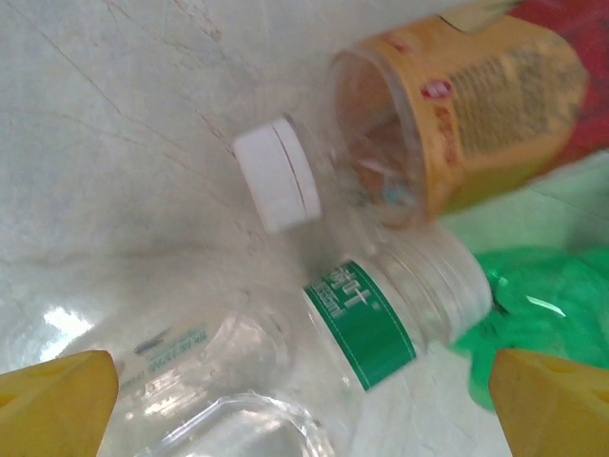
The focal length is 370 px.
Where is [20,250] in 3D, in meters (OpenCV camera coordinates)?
(-0.093, 0.007, 0.123)

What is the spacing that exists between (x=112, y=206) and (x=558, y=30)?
0.14 m

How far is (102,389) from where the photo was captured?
87mm

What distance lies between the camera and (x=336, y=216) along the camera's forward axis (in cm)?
14.6

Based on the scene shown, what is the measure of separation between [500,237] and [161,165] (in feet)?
0.48

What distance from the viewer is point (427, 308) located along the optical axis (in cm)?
11.3

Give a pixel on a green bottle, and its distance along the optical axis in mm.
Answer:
(547, 305), 119 mm

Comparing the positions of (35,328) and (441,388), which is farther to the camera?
(441,388)

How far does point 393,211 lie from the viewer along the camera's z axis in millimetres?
112

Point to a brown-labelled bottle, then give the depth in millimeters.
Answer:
(466,106), 91 millimeters

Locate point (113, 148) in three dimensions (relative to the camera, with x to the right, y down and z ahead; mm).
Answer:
(-62, -27, 124)

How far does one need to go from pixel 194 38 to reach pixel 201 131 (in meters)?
0.03

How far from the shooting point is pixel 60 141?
0.12 m

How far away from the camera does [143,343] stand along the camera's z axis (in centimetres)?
13.7

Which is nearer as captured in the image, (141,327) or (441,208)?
(441,208)

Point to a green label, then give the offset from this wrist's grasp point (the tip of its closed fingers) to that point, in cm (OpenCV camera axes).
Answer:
(366,325), offset (1.9, -0.8, 1.4)

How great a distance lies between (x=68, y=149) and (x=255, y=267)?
0.07 metres

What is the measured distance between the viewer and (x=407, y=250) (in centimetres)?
11.5

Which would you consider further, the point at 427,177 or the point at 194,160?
the point at 194,160

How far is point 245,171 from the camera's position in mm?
104
